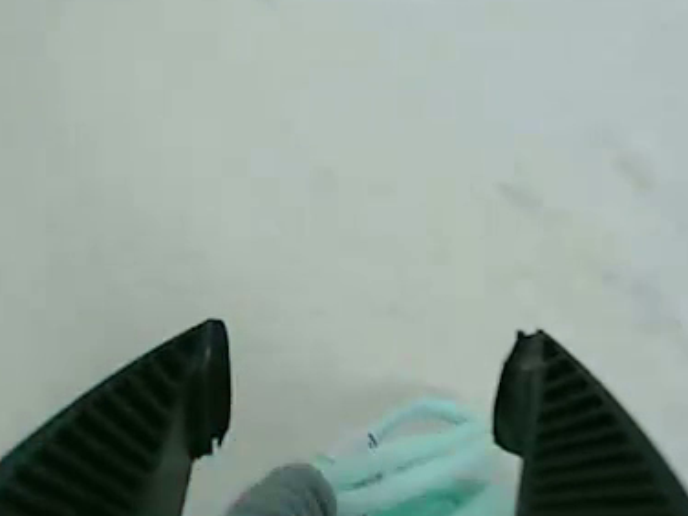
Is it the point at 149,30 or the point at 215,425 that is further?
the point at 149,30

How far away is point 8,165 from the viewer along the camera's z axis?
340 mm

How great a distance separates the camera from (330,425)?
0.961 feet

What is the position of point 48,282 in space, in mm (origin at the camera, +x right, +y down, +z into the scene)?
(-122, 10, 336)

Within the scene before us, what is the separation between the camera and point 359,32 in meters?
0.28

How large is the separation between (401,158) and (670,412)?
0.11m

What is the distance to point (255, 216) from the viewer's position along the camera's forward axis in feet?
0.98

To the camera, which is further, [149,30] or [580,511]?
[149,30]

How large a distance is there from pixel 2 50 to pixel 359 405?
0.682 feet

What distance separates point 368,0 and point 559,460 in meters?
0.21

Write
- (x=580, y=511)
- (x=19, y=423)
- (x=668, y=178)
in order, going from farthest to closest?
(x=19, y=423) > (x=668, y=178) > (x=580, y=511)

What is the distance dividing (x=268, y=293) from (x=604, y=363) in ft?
0.38

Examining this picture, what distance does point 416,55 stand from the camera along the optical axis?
272mm

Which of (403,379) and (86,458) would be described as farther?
(403,379)

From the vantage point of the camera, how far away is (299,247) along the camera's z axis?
29.2cm

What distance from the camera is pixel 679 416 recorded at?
25.3cm

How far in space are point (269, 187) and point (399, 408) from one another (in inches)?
3.54

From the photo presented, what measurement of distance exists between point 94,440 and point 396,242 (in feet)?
0.61

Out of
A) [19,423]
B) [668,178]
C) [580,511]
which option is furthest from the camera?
[19,423]

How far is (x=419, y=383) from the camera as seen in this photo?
0.28 meters

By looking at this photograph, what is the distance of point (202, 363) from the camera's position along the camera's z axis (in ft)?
0.41

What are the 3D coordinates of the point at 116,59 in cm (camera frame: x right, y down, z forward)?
(-8.9, -7.7, 31.6)

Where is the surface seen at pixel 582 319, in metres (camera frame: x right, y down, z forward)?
(0.073, 0.019, 0.260)
